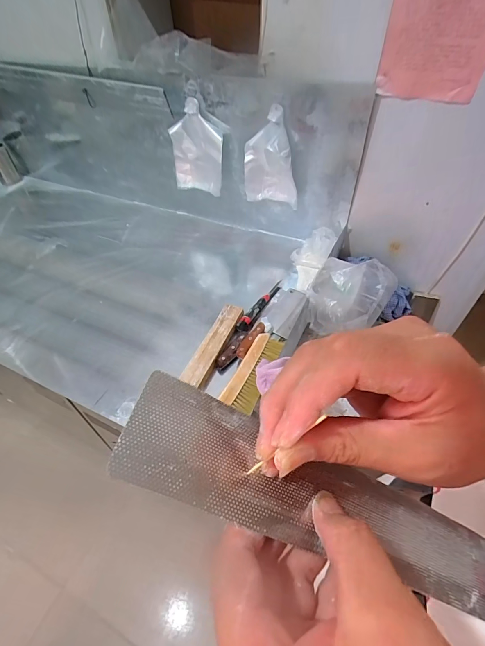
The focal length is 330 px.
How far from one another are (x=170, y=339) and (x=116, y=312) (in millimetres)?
198

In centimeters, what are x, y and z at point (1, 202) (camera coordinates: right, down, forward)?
(-108.0, -54.0, 146.8)

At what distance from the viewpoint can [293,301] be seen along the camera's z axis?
958 millimetres

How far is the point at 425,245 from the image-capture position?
1.09 m

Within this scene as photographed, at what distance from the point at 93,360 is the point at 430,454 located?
2.717 feet

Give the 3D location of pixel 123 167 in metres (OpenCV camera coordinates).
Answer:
(-0.468, -0.614, 1.294)

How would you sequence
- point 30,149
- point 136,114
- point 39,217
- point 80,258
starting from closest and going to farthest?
point 136,114, point 80,258, point 39,217, point 30,149

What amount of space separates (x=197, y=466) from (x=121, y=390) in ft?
2.16

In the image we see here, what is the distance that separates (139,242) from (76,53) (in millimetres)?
575

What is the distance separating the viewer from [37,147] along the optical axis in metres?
1.48

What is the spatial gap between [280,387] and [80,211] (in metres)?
1.47

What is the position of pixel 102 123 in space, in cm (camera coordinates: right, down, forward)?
(-48.1, -68.6, 112.8)

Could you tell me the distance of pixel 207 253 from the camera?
46.88 inches

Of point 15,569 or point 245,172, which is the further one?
point 15,569

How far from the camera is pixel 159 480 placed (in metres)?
0.15

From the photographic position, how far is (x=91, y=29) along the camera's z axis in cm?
92.6

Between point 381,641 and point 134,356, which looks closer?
point 381,641

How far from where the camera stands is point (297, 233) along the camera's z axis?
46.82 inches

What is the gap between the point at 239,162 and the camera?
106.5cm

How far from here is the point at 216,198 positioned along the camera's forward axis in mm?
1161

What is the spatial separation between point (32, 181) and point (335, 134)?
1.42m

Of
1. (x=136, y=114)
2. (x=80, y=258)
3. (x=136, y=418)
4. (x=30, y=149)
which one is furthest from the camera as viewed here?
(x=30, y=149)
